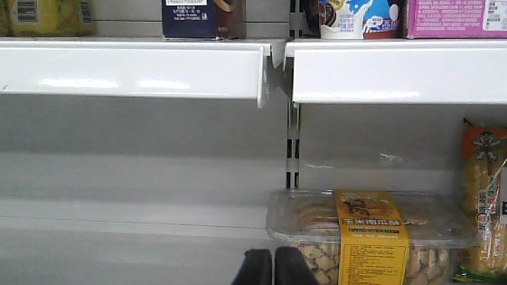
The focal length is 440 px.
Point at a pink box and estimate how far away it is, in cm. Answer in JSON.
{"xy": [498, 11], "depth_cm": 30.8}
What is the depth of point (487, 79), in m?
0.23
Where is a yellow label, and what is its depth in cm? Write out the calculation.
Position in the image: (373, 231)
Edge pixels: (341, 245), (408, 243)
Size in pixels = sqrt((408 - 341)**2 + (245 - 243)**2) = 67 px
Real size ~ 7.3 cm
Depth = focal length * real size / size in pixels = 440 * 7.3 / 67 = 47.9 cm
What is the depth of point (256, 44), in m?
0.27
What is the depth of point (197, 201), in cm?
67.6
